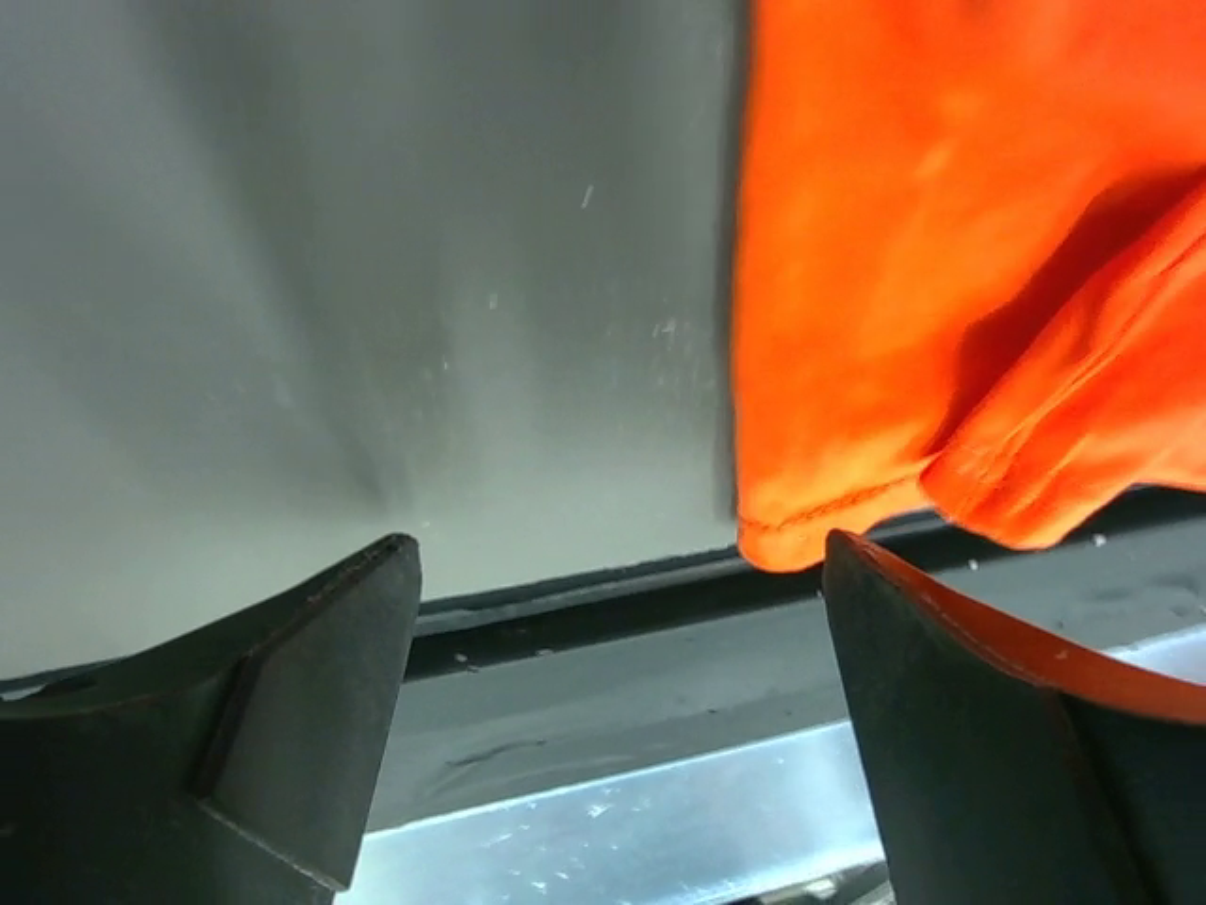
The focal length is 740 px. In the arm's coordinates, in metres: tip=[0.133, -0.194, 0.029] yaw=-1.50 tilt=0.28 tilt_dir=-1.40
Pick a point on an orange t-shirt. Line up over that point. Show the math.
Orange t-shirt: at (969, 325)
Where the gripper would land: (590, 468)
Offset right in the image: about 0.074 m
Offset up in the image: about 0.034 m
Image right, in the arm's axes = (cos(yaw), sin(yaw)) = (cos(-1.50), sin(-1.50)) = (0.071, -0.997)
Image up, in the arm's axes = (-sin(yaw), cos(yaw)) = (0.997, 0.071)
Move = offset right * image right + offset up * image up = 0.074 * (0.071, -0.997) + 0.034 * (0.997, 0.071) = (0.039, -0.071) m
Goal = tip + move = (0.133, -0.194) + (0.039, -0.071) = (0.172, -0.265) m
Length of the move = sqrt(0.039^2 + (-0.071)^2) = 0.081 m
Lined up to begin with (within 0.02 m)? 0.081 >= 0.02, so no
